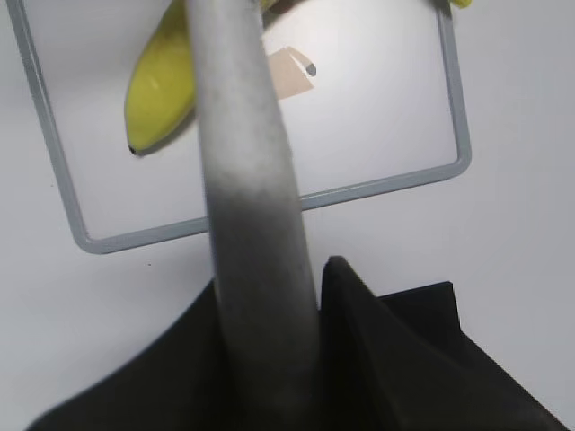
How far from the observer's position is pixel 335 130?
23.4 cm

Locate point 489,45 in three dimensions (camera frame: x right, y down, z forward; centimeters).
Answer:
(10.4, -8.0, 23.2)

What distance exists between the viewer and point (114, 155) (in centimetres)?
23.3

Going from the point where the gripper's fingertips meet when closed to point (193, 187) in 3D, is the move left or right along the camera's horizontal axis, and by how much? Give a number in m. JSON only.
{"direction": "left", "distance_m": 0.050}

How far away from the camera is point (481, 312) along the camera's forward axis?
0.254 m

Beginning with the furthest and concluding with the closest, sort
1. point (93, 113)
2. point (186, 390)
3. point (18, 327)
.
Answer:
point (18, 327) > point (93, 113) > point (186, 390)

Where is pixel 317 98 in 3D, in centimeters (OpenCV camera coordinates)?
(1.5, -5.3, 23.1)

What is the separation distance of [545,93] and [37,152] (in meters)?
0.272

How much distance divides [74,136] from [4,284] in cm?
9.4

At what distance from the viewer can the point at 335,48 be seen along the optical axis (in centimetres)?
22.7

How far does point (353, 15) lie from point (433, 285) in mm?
153

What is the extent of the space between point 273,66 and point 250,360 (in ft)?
0.581

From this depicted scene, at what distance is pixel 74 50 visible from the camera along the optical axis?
0.738 feet

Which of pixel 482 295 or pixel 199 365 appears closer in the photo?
pixel 199 365

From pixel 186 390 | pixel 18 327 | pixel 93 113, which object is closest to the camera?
pixel 186 390

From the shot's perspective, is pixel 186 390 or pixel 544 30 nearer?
pixel 186 390

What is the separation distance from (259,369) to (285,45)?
0.600 ft

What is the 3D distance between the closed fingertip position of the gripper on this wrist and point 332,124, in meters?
0.132

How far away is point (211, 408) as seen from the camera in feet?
0.223

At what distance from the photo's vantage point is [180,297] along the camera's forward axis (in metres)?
0.251

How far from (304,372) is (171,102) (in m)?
0.159

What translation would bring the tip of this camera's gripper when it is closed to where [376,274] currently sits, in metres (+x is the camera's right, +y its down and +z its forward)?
(0.051, 0.018, 0.130)

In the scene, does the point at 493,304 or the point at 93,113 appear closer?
the point at 93,113

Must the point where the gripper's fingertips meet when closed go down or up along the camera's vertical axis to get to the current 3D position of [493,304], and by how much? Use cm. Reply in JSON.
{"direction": "down", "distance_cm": 3.5}

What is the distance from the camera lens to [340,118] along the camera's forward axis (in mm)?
233

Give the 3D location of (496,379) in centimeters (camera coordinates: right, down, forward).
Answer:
(9.7, 8.4, 20.8)

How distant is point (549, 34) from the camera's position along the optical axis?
0.232m
